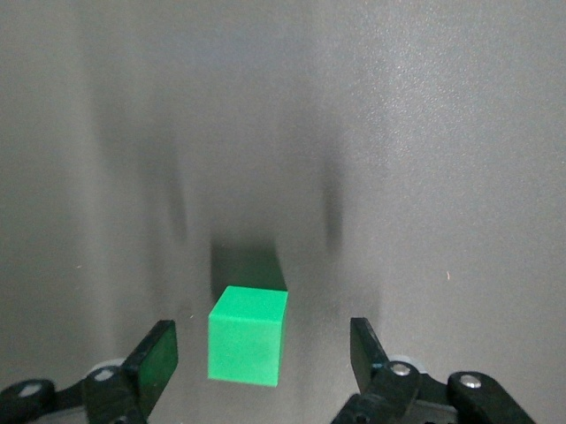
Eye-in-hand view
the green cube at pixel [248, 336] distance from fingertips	1 cm
